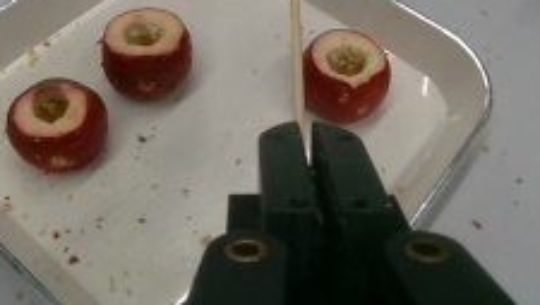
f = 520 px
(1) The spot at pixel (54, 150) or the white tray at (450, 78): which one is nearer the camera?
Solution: The spot at pixel (54, 150)
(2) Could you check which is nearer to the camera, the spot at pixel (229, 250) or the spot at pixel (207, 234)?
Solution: The spot at pixel (229, 250)
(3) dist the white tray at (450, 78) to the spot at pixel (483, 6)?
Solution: About 5.6 cm
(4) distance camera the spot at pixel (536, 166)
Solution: About 18.2 cm
